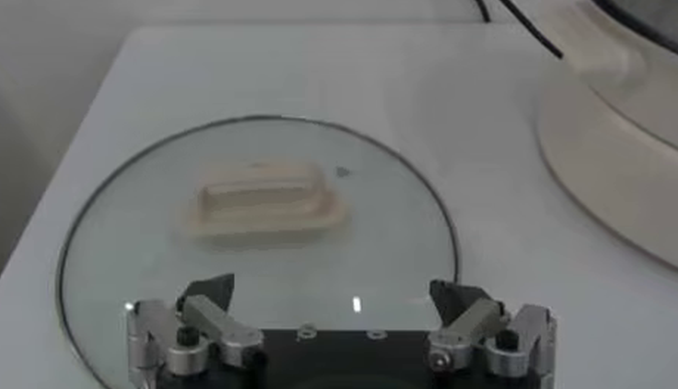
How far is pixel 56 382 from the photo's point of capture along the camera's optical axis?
256 millimetres

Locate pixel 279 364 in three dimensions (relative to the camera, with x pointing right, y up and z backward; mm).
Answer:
(-18, -50, -145)

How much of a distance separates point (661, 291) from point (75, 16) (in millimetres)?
604

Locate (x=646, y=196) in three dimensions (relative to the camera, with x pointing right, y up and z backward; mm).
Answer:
(204, -1, -337)

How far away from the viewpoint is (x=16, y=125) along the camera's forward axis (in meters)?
0.59

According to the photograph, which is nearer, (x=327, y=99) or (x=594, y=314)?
(x=594, y=314)

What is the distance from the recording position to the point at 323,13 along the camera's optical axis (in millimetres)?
575

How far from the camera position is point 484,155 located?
428 millimetres

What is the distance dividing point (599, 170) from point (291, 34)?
357 mm

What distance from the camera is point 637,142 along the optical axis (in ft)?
1.07

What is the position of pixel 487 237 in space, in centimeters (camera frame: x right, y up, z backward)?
(10.6, -3.1, -36.0)

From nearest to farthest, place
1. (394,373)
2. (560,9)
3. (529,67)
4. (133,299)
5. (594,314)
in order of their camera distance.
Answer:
(394,373) → (133,299) → (594,314) → (560,9) → (529,67)

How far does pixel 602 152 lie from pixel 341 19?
1.136ft

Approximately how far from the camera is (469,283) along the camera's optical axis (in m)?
0.33

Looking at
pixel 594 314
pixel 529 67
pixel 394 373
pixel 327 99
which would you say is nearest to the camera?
pixel 394 373

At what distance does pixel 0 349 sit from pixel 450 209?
0.31m

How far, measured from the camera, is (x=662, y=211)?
0.33 meters

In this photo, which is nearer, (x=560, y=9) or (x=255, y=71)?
(x=560, y=9)

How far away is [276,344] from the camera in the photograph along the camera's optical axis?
15.4cm

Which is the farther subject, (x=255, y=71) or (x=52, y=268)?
(x=255, y=71)

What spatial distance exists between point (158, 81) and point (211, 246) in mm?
229

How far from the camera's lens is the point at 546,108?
0.44 m

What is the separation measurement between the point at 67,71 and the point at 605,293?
1.949 feet
